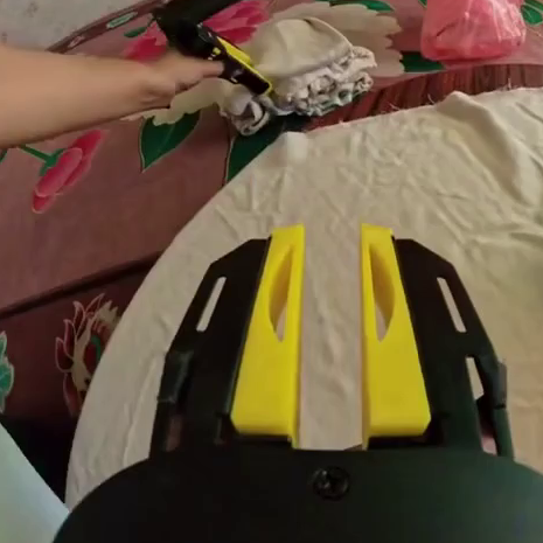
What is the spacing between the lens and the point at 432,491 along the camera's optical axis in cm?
4.3

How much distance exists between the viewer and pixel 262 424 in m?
0.065

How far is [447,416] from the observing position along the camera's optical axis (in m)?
0.058

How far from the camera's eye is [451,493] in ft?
0.137

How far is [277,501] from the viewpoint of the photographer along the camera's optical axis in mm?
47

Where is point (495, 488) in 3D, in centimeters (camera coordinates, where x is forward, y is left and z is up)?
(4.0, -3.6, -3.9)

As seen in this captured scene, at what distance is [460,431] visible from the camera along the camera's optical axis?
0.180 feet

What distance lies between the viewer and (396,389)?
0.214ft

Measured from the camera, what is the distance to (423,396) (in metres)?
0.063

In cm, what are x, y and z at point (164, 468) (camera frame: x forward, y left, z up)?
(5.3, 2.1, -3.6)

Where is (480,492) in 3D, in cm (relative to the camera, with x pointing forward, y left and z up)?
(4.1, -3.3, -3.9)

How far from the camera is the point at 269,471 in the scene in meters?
0.051
